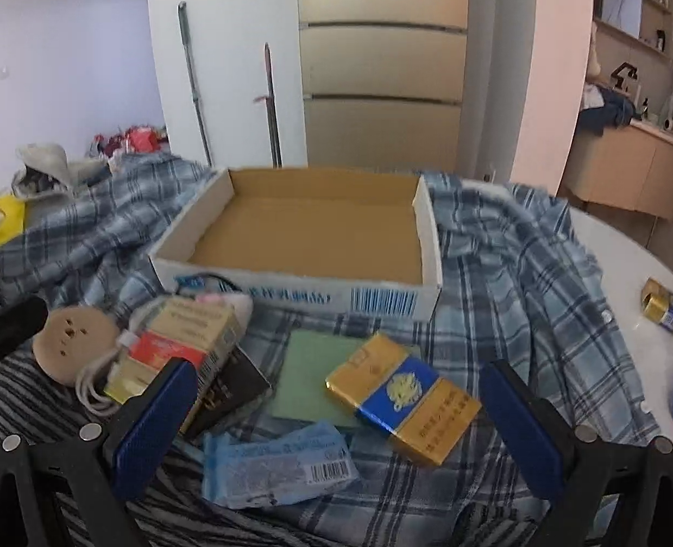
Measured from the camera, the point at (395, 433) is 166 mm away.
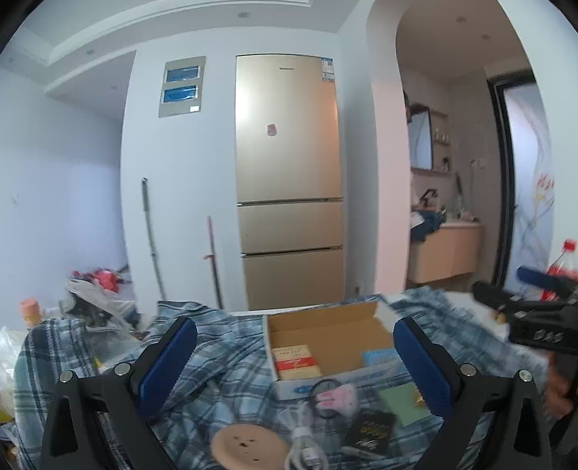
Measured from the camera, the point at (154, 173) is 1449 mm away.
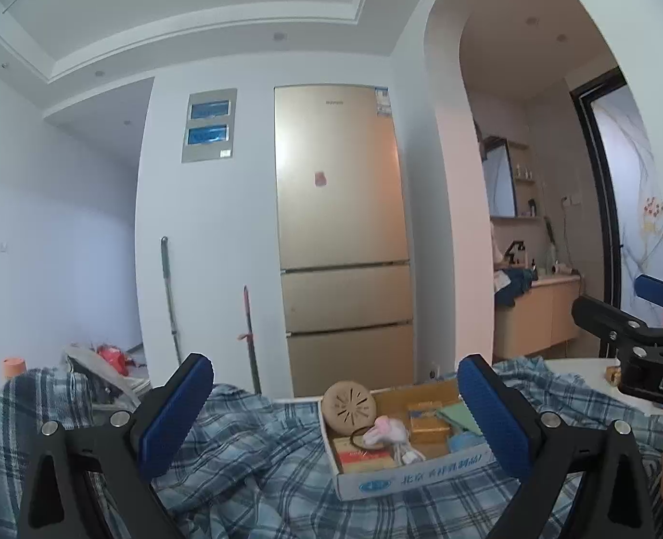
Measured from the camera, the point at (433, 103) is 1280 mm away.
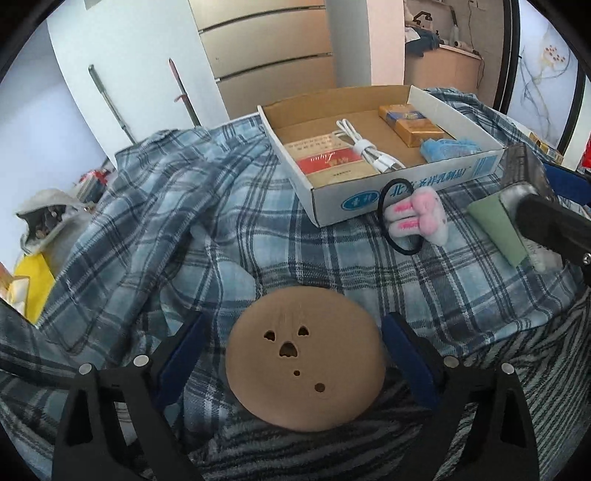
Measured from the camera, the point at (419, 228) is 138 mm away.
